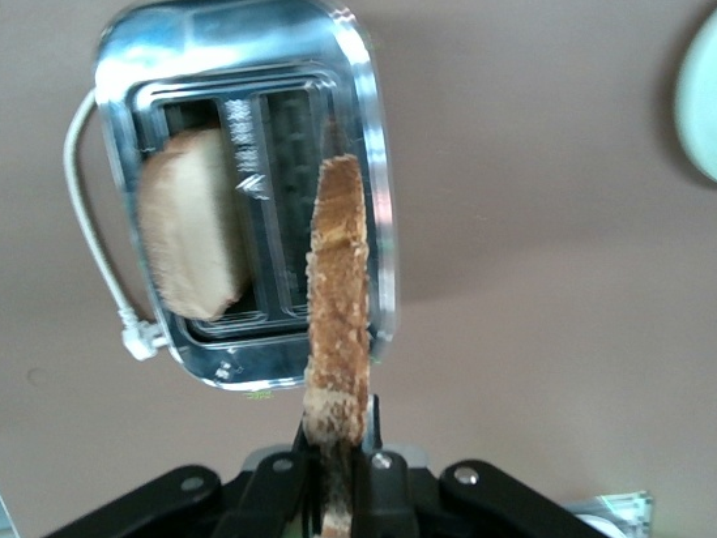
- approx. length of the tan bread slice at column 191, row 226 (centimetres): 11
- the tan bread slice at column 191, row 226 range from camera (centimetres): 27
- the tan bread slice at column 191, row 226 width (centimetres): 6
